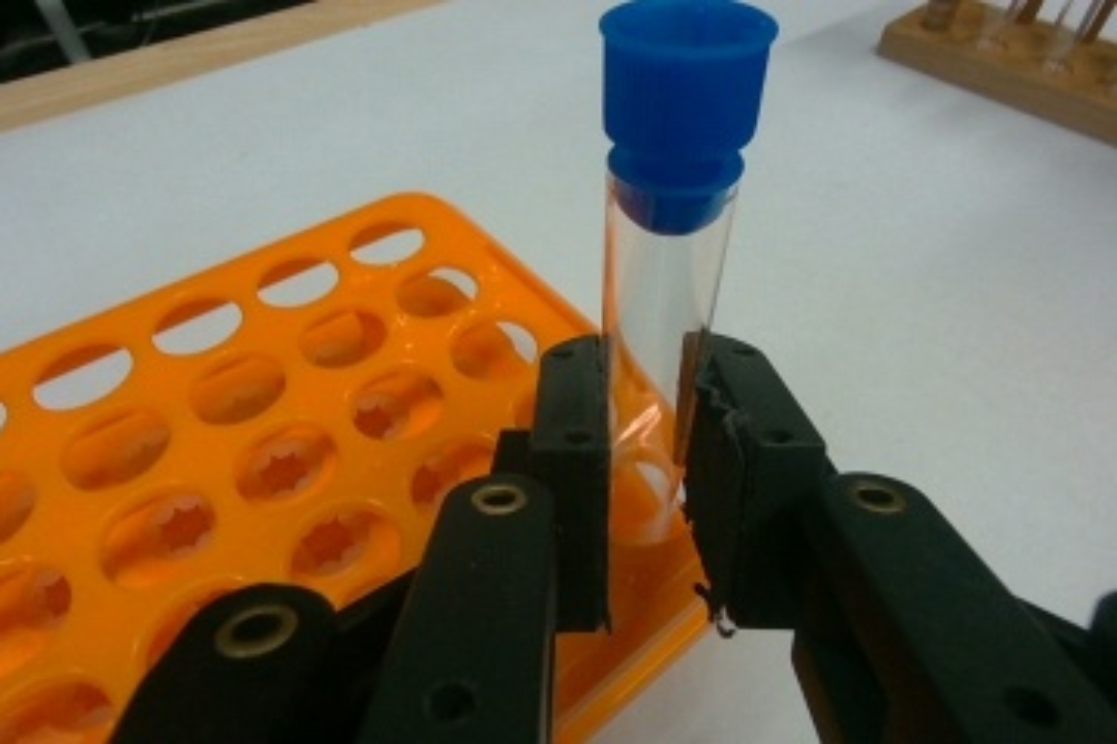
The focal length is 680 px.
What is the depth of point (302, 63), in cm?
32.2
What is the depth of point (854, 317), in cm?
21.7
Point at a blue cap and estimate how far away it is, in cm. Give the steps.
Location: (687, 44)
Edges: (606, 117), (755, 117)
Size in the image = 755 - 606 = 149 px
Actual size ≈ 1.2 cm
Depth = focal length · actual size / size in the image = 680 · 1.2 / 149 = 5.5 cm
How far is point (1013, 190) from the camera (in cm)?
26.6
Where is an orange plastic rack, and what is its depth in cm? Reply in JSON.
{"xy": [218, 441], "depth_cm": 12.3}
